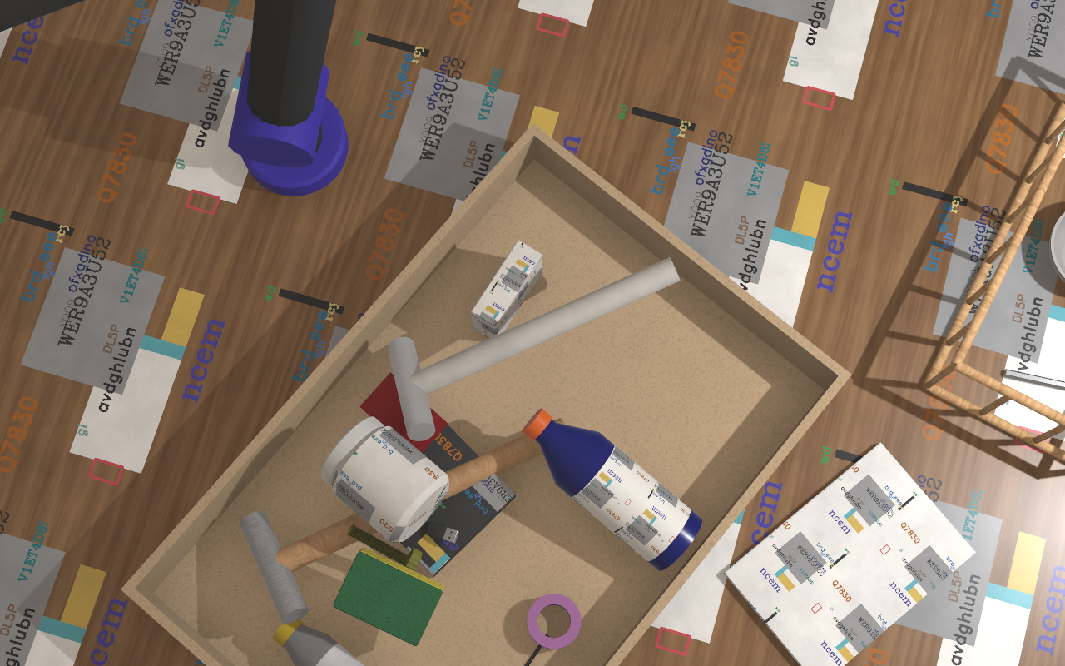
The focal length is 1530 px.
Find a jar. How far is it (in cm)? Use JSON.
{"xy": [384, 479], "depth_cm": 139.5}
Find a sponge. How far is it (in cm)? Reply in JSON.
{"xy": [388, 596], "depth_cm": 141.1}
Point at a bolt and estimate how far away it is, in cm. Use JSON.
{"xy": [386, 549], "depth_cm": 145.6}
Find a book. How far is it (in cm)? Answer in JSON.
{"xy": [849, 562], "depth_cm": 149.6}
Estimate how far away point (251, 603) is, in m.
1.49
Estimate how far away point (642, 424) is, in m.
1.53
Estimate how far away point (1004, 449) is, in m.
1.53
